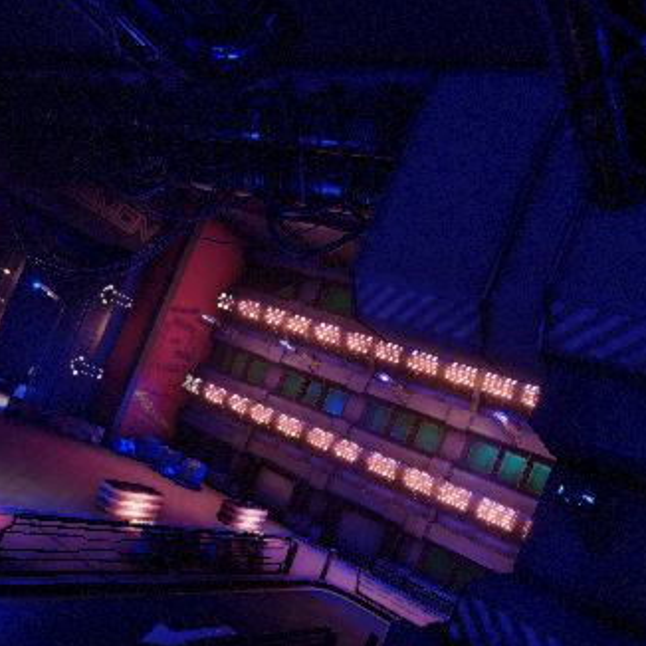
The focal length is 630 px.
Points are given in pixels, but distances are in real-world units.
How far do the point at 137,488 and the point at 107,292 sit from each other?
1491cm

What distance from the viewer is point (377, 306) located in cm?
1298

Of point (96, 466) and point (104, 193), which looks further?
point (104, 193)

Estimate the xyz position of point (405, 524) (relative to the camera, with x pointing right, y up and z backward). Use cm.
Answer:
(336, -835, -2530)

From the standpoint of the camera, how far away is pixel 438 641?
9.09 meters

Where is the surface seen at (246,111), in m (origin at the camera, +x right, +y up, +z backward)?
(-2.08, 5.57, -17.86)

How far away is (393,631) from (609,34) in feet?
26.3

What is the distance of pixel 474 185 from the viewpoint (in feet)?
40.3

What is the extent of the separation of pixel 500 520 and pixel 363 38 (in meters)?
17.1

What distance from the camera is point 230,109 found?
56.8 ft

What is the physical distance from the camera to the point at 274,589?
18501mm

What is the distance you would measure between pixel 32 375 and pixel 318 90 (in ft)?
77.5

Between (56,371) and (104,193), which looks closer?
(104,193)

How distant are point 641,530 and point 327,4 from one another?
11.0m

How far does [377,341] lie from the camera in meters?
28.1

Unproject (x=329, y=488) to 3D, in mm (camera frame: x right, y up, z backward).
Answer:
(288, -7461, -27514)

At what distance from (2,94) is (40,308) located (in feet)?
47.3

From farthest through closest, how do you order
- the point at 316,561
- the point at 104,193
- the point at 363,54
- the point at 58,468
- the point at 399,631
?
the point at 104,193 > the point at 316,561 > the point at 58,468 > the point at 363,54 > the point at 399,631

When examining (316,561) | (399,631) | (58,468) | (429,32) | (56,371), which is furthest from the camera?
(56,371)

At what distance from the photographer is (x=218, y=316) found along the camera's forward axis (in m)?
34.2

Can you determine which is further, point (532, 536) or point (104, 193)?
point (104, 193)

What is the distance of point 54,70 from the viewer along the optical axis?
21469 millimetres

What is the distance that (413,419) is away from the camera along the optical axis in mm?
27498
